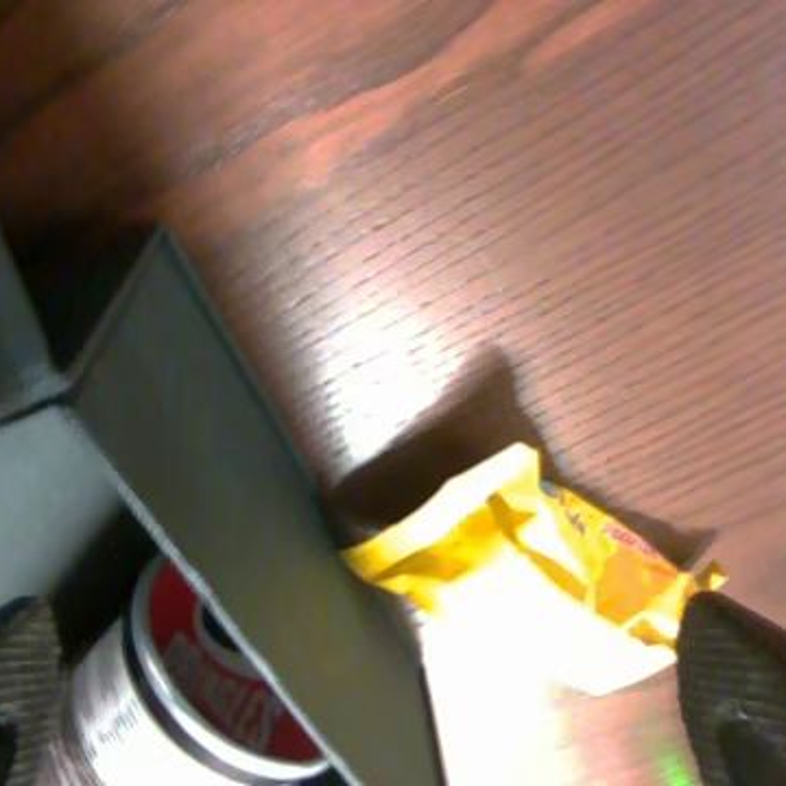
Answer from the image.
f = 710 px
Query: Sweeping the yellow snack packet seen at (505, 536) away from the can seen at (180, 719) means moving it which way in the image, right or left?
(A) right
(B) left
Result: A
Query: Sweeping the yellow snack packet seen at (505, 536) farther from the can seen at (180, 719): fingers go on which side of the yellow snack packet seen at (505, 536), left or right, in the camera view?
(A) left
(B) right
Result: A
